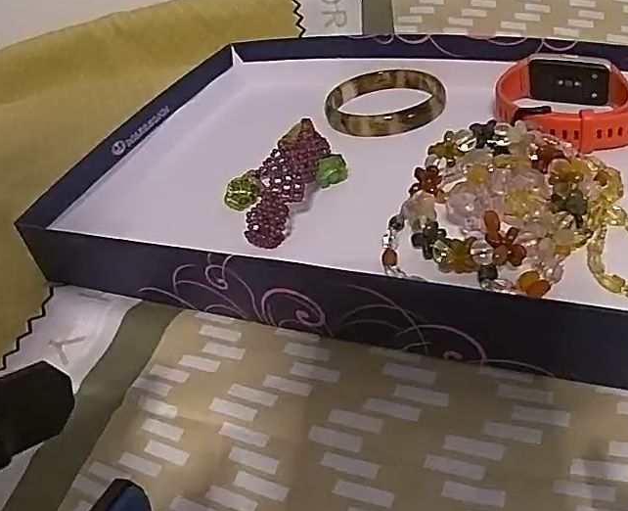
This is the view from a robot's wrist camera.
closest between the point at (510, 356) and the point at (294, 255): the point at (510, 356)
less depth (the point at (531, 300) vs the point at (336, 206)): the point at (531, 300)
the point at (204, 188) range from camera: 28.0 centimeters
